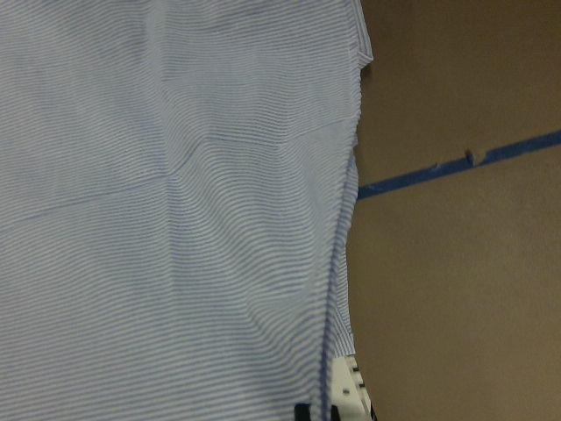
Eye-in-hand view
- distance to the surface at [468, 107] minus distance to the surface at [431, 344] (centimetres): -7
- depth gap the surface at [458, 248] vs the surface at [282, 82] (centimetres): 5
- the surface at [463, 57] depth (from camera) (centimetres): 27
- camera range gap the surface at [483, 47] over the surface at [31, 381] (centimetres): 4
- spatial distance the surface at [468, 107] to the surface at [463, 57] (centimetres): 3
